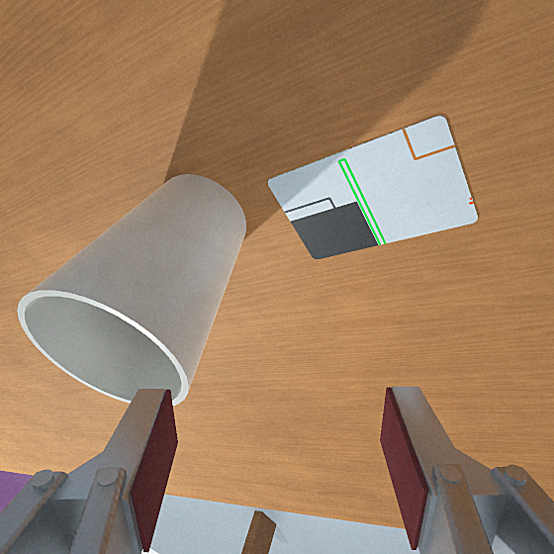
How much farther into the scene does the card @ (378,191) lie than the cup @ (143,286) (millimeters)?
The extra depth of the card @ (378,191) over the cup @ (143,286) is 38 mm.

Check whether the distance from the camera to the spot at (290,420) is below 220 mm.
No

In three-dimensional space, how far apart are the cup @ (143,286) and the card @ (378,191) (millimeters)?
The distance from the cup @ (143,286) to the card @ (378,191) is 112 mm.

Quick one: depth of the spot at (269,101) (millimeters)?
From the lens, the spot at (269,101) is about 186 mm away.

